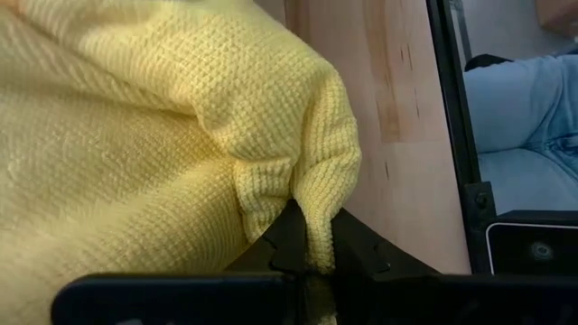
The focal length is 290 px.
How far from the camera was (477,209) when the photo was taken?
160mm

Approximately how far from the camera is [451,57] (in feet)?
0.549

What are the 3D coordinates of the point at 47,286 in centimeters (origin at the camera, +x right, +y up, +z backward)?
(-6.4, -3.2, -7.6)

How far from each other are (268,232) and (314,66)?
54mm

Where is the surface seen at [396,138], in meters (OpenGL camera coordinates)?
(0.050, 0.013, -0.140)

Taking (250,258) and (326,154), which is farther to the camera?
(326,154)

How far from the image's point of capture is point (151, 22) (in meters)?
0.091

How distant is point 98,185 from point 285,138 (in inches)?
2.36

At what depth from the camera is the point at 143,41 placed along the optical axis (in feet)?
0.294

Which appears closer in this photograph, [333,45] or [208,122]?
[208,122]

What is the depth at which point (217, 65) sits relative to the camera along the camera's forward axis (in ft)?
0.287

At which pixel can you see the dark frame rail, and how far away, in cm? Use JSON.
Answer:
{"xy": [453, 134], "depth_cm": 16.0}

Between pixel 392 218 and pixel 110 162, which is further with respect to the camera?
pixel 392 218

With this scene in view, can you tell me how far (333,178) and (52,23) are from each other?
0.322 ft

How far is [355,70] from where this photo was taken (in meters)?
0.133

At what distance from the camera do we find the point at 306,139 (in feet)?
0.317

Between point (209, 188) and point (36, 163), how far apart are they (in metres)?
0.050

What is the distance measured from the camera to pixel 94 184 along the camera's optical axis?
9.0cm
